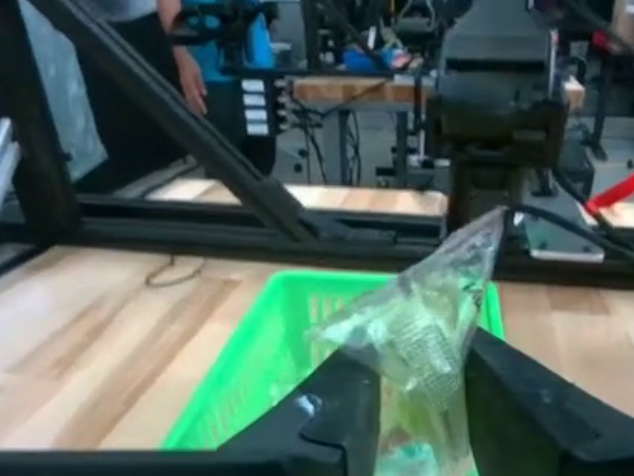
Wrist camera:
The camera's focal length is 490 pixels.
<question>In this view, is the green basket at (246, 384) located to the left of the fingertips?
A) Yes B) No</question>
<answer>A</answer>
<question>Based on this camera view, which vertical direction (down or up) increases the gripper's clearance from the green basket at (246, 384)?
A) down B) up</question>
<answer>B</answer>
<question>Looking at this image, if the gripper moves 4.3 cm forward, will the fingertips travel beyond the green basket at (246, 384)?
A) Yes B) No</question>
<answer>B</answer>
